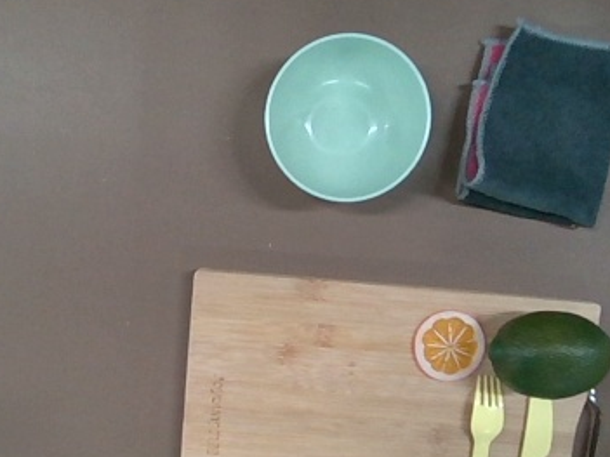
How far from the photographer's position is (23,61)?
0.539 m

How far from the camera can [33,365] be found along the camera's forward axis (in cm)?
55.0

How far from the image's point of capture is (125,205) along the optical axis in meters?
0.549

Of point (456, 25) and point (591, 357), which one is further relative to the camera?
point (456, 25)

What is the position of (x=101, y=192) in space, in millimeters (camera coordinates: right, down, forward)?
(-169, -30, 548)

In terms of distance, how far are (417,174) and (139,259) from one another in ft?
0.783

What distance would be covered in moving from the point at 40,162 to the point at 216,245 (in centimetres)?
16.1

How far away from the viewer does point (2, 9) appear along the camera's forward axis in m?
0.536

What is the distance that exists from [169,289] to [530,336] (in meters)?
0.285

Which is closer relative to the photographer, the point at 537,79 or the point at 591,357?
the point at 591,357

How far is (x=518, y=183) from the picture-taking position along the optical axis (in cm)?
54.1

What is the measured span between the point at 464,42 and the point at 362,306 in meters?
0.225

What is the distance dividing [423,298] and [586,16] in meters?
0.255

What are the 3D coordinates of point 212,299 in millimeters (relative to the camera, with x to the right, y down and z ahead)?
(-76, 59, 544)

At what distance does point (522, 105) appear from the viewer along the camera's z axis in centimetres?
54.6

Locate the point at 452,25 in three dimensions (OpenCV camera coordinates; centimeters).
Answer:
(11.5, -15.9, 56.0)

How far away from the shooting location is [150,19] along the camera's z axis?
54.4cm

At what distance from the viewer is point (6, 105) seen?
53.9 cm

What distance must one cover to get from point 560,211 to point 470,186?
79 millimetres

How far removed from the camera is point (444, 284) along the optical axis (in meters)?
0.569
